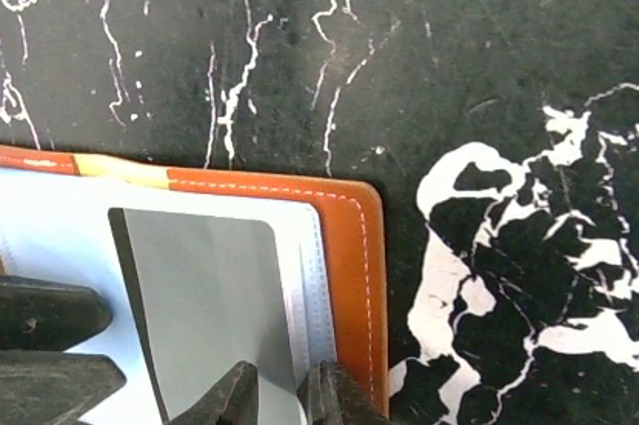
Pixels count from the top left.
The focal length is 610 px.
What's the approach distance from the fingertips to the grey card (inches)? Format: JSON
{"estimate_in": 1.1}

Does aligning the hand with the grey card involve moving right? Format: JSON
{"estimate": false}

